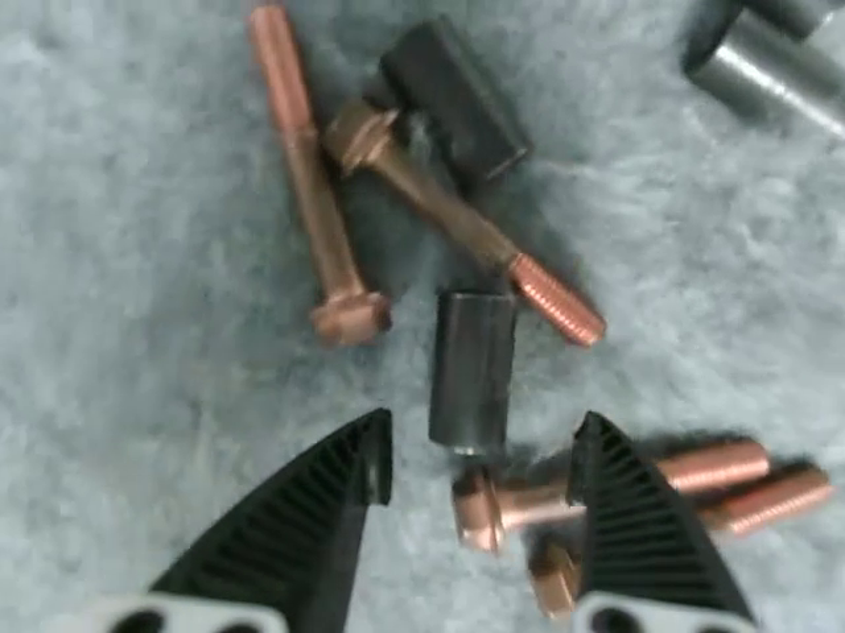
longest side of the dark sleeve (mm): 36
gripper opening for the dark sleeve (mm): 17
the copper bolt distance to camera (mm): 135
